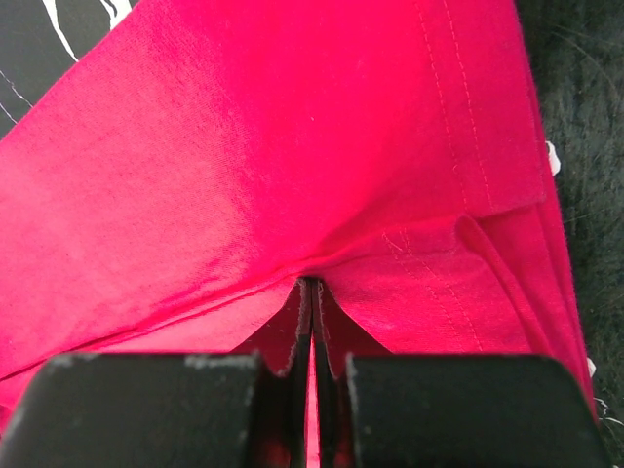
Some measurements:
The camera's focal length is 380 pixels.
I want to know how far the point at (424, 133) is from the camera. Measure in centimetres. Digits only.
10.9
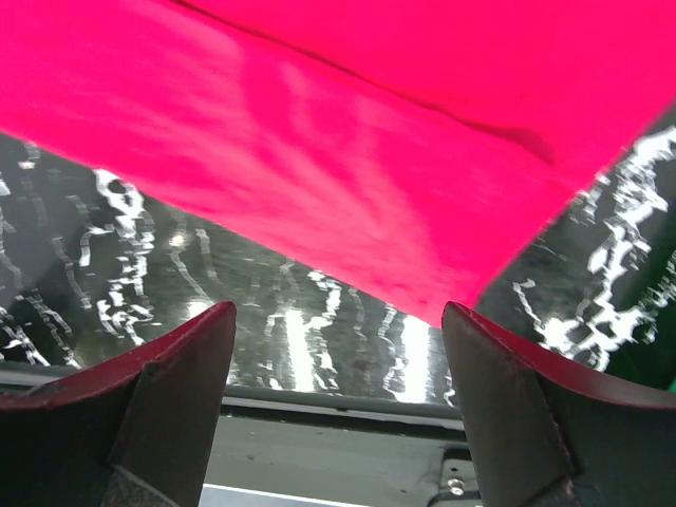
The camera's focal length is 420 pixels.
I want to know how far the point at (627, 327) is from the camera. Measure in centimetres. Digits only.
26.2
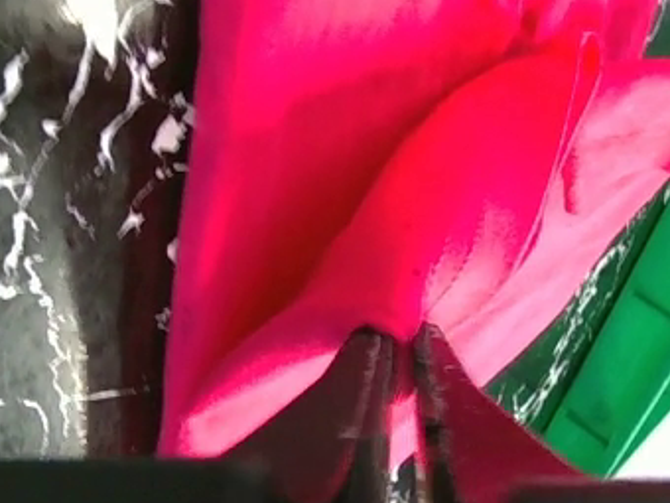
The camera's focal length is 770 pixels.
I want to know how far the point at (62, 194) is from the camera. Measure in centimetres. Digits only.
14.8
